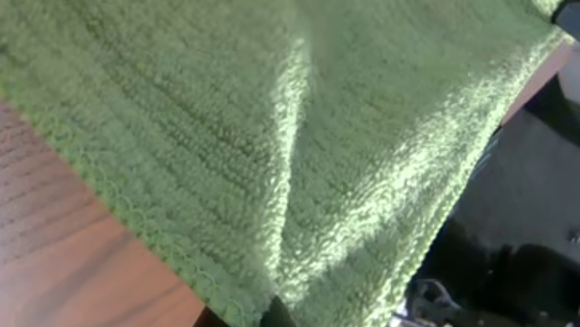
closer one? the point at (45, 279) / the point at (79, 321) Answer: The point at (45, 279)
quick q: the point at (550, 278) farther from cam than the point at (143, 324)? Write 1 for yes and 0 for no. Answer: 1
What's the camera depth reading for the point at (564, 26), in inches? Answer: About 9.6 inches
